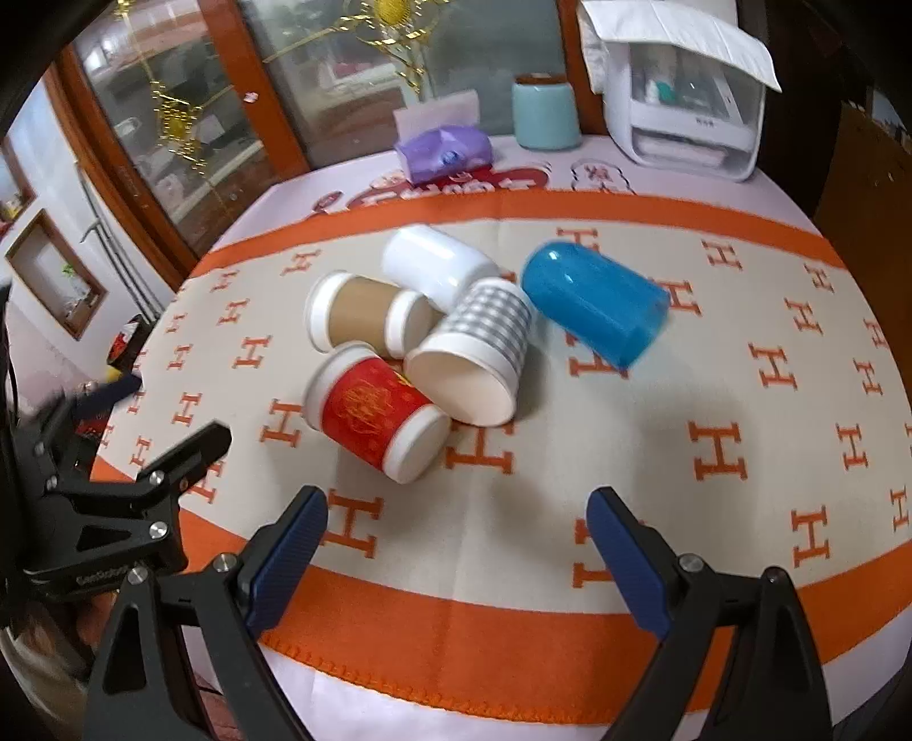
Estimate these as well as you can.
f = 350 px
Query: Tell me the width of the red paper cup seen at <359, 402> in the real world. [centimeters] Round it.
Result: 6cm
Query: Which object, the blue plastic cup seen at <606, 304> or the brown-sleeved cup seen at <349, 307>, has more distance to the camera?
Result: the brown-sleeved cup
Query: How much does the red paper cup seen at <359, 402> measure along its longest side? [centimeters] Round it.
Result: 9cm
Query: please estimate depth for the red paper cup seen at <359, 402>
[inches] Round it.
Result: 8in
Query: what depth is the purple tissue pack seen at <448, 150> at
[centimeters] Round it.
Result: 43cm
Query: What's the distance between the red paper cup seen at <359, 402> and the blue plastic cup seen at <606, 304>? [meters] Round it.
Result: 0.17m
